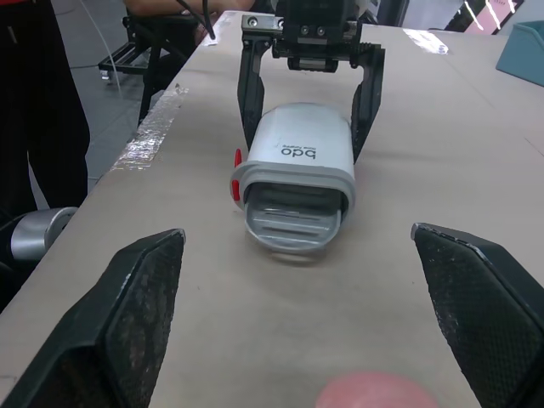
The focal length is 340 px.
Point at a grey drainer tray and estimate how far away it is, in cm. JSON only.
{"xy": [291, 218], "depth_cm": 19.3}
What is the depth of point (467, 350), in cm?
7.3
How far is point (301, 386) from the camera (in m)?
0.142
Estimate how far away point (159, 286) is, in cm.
7.8
